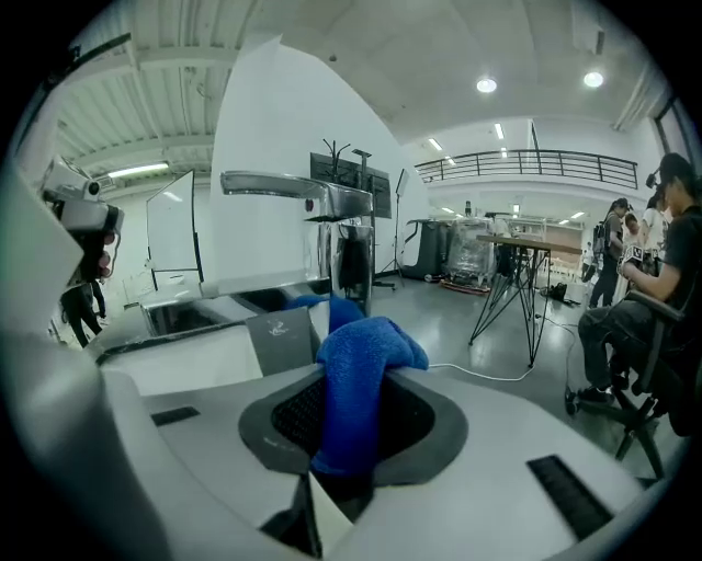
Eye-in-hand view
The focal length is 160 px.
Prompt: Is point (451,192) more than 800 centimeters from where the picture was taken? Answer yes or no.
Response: No.

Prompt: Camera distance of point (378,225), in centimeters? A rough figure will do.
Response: 242 centimeters.

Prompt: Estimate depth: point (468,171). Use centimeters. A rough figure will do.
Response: 393 centimeters.

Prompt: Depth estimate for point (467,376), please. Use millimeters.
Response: 770 millimeters.

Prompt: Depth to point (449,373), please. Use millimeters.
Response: 817 millimeters.

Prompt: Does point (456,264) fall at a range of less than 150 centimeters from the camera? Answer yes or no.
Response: No.

